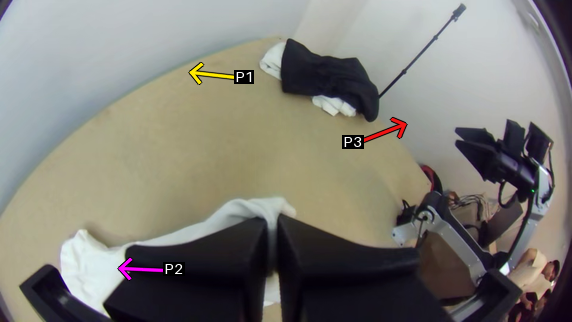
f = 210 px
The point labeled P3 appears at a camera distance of 159.7 centimetres.
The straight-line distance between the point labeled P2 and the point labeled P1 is 43.9 centimetres.
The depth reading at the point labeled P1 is 43.5 centimetres.
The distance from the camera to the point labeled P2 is 21.8 centimetres.
